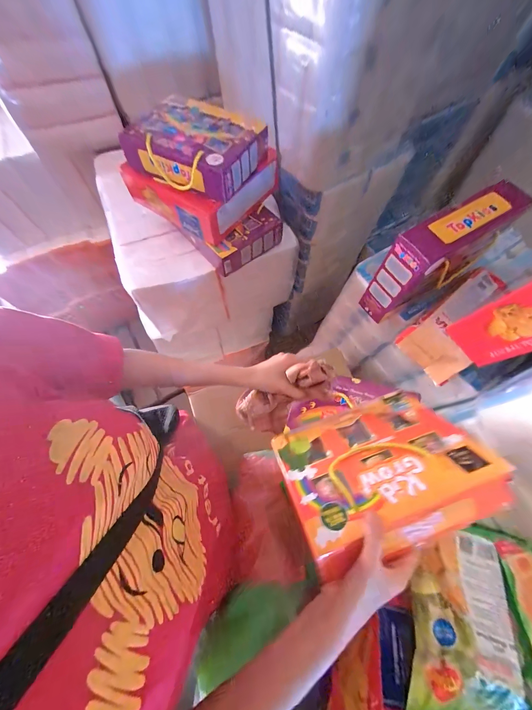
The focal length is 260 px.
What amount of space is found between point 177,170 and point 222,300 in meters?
0.330

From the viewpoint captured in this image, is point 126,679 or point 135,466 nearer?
point 126,679

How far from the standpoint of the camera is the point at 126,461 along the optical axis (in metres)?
0.234

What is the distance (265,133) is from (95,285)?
1090mm

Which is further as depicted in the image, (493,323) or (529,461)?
(493,323)

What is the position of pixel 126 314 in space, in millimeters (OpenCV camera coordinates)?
(-764, -220, 1442)

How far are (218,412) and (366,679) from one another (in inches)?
22.02

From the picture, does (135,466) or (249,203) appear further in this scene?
(249,203)

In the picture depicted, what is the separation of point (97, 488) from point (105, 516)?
0.87 inches

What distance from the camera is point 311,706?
36.6 cm

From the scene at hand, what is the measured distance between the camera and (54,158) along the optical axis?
789mm

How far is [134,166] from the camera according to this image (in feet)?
1.855

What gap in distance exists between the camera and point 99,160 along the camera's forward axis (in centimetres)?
77.6

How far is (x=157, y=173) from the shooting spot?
1.816 feet

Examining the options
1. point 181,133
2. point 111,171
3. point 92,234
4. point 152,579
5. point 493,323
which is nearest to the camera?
point 152,579

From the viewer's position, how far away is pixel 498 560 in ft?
1.114

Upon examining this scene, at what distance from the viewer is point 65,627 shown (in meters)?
0.159

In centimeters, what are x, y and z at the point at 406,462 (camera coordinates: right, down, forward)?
(18.0, 13.8, 33.7)

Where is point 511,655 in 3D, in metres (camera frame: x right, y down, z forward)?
(0.271, 0.331, 0.291)

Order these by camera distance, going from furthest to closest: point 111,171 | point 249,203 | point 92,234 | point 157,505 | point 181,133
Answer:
point 92,234
point 111,171
point 249,203
point 181,133
point 157,505

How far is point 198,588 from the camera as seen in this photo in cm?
26.7

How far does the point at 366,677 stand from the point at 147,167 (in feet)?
2.903

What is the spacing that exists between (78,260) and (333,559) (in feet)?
4.499
